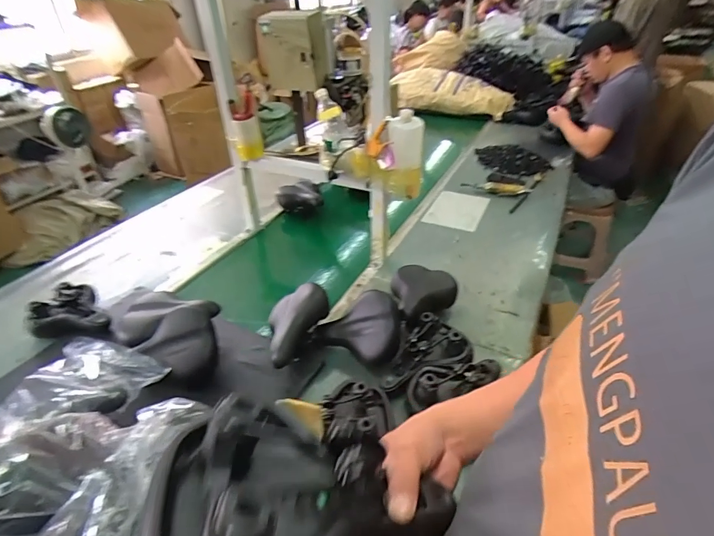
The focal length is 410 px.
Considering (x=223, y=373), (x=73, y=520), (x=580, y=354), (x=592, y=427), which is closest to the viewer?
(x=592, y=427)

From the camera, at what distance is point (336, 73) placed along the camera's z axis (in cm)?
189.5

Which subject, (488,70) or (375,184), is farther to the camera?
(488,70)

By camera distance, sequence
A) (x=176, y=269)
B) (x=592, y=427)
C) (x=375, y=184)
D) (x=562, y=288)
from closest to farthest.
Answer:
1. (x=592, y=427)
2. (x=375, y=184)
3. (x=176, y=269)
4. (x=562, y=288)

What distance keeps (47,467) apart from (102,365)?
0.959 feet

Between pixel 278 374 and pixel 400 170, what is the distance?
0.61 metres

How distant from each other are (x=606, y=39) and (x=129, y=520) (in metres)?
2.25

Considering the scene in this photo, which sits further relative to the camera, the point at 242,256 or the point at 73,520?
the point at 242,256

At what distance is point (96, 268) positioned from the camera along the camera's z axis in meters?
1.38

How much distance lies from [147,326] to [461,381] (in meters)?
0.76

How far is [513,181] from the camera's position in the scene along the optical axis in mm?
1745

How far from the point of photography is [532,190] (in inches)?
66.01

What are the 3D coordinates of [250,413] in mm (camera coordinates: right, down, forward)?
(-83, 113, 316)

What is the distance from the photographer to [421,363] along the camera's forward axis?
94.6 centimetres

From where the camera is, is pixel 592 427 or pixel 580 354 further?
pixel 580 354

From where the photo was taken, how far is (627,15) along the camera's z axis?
1965mm

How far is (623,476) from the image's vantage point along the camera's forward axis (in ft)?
0.59

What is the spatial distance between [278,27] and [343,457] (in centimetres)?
178.0

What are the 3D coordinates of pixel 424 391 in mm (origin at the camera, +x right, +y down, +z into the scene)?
(138, 255, 841)

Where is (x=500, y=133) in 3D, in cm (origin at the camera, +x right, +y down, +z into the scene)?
(83.2, -78.3, 237.4)

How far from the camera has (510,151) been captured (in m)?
1.96

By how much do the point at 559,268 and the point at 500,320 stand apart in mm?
1250

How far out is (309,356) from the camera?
100.8 centimetres
